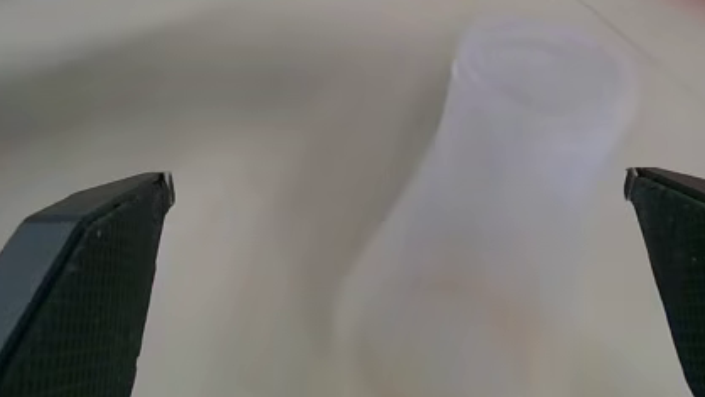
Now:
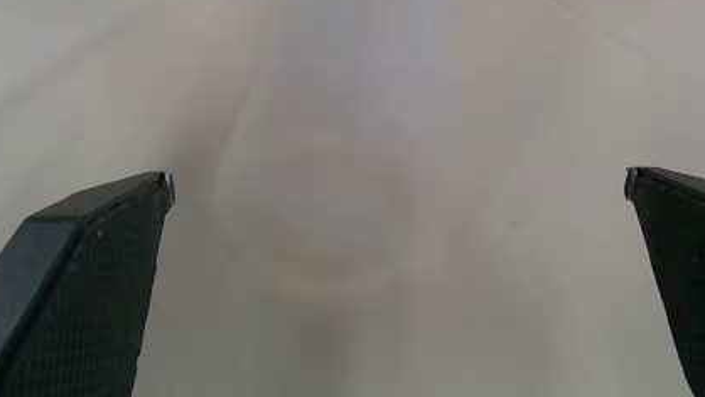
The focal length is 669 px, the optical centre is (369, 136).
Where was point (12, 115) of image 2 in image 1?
hidden
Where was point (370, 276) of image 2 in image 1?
out of view
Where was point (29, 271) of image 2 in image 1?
on the gripper
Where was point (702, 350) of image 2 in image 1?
on the gripper
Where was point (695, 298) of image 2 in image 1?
on the gripper
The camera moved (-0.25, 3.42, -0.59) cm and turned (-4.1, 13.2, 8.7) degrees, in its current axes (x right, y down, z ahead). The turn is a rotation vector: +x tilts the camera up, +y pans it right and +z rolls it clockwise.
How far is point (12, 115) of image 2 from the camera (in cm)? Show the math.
Same point in image 1: hidden, so can't triangulate
Estimated depth ≈ 27.9 cm
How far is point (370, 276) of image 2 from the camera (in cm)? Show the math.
Same point in image 1: out of view, so can't triangulate
Estimated depth ≈ 24.2 cm
